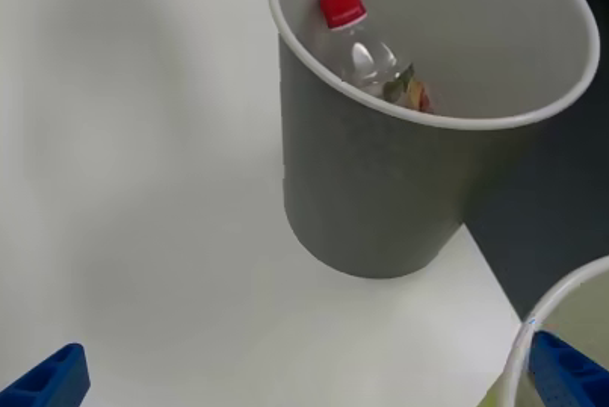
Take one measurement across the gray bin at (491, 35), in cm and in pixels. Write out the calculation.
Real span: about 18.8 cm
Opposite edges: (281, 101), (590, 78)
Span in pixels = sqrt((590 - 281)^2 + (101 - 78)^2) = 310 px
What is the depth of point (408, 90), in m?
0.45
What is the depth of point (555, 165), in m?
1.57
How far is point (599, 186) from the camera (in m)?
1.54
